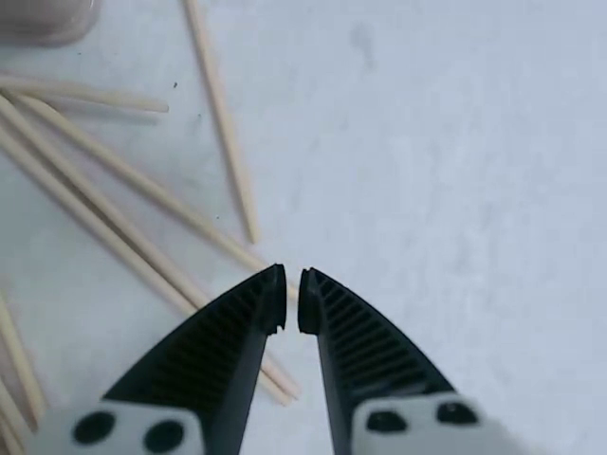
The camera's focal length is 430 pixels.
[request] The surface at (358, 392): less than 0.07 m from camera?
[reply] no
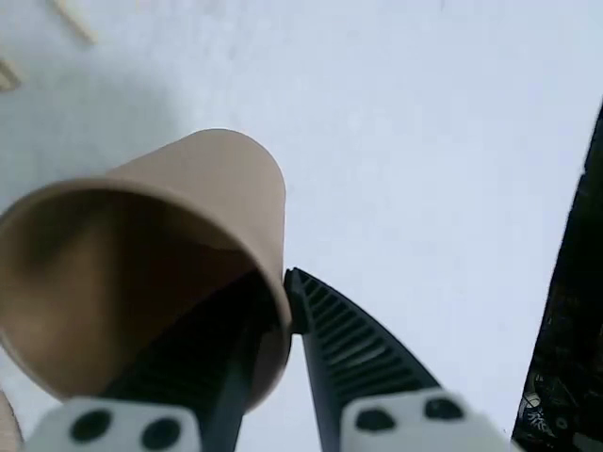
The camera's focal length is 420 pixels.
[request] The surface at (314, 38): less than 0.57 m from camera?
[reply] yes
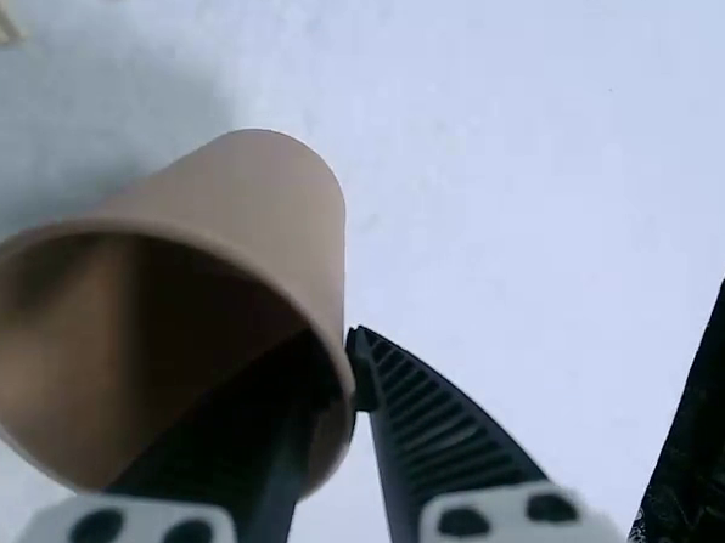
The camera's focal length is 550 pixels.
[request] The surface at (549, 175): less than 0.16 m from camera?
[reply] no
